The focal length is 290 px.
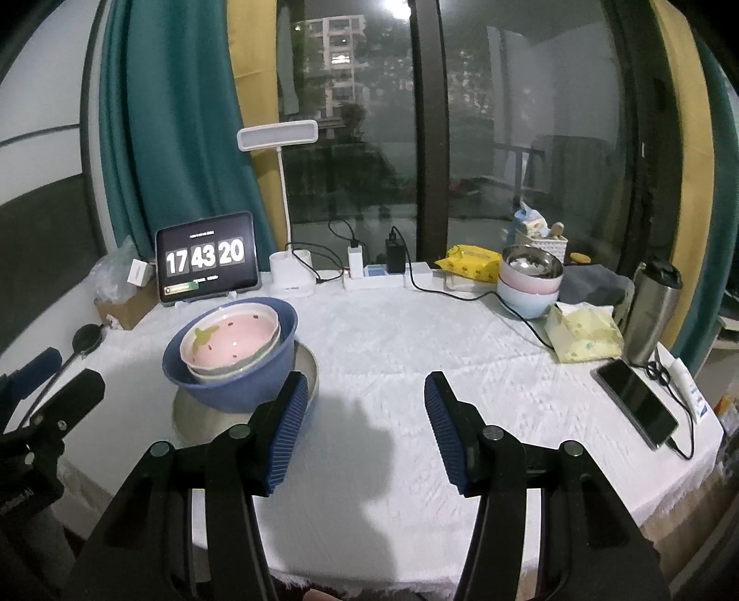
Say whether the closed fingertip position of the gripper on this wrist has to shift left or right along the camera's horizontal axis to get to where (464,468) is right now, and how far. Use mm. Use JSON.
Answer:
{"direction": "right", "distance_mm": 26}

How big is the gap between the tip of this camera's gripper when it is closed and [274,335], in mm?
178

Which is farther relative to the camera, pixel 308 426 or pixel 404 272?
pixel 404 272

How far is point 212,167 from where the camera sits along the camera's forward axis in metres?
0.529

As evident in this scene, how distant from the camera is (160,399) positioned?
12.26 inches

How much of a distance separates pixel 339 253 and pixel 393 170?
28.2cm

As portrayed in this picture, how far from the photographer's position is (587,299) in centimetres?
41.4

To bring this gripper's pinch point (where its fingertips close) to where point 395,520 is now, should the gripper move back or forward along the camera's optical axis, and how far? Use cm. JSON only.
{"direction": "forward", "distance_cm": 6.8}

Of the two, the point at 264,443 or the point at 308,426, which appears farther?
the point at 308,426

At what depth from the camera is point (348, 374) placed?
375mm

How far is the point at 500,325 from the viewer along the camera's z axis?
0.447 meters

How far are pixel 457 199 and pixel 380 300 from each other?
0.385 meters

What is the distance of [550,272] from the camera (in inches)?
16.54

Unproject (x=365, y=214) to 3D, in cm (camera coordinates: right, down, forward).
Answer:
(-0.2, -23.8, 75.4)

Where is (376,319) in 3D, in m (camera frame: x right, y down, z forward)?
(0.018, 0.031, 0.492)

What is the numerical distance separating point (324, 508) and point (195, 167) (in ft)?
2.275

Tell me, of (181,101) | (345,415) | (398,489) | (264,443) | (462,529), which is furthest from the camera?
(181,101)

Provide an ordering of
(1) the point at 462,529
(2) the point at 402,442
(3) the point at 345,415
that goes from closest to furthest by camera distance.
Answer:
1. (1) the point at 462,529
2. (2) the point at 402,442
3. (3) the point at 345,415

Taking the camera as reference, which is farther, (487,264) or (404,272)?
(404,272)

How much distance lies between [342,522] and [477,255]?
53.1cm

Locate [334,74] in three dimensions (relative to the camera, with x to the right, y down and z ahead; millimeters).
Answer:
(-80, -569, 543)

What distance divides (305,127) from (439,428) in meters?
0.533

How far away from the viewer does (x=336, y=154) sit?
0.665 metres

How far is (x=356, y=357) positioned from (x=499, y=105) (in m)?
0.725

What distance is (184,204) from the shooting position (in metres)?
0.547

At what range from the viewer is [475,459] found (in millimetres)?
66

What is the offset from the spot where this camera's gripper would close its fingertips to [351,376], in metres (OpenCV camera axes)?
(-0.021, 0.064, 0.242)
